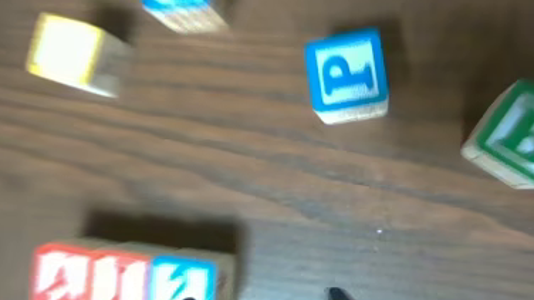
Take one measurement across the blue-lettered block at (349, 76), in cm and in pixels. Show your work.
Actual size: about 2.9 cm
Opposite edges: (310, 83), (385, 71)
Apparent size = sqrt((385 - 310)^2 + (83 - 71)^2) = 76 px
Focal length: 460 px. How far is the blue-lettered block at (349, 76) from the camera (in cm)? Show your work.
Distance from the camera = focal length * actual size / apparent size = 460 * 2.9 / 76 = 17.6 cm
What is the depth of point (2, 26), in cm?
26.9
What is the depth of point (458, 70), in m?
0.199
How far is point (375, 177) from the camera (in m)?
0.205
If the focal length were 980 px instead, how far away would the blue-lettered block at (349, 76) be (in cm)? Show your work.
Distance from the camera = focal length * actual size / apparent size = 980 * 2.9 / 76 = 37.4 cm
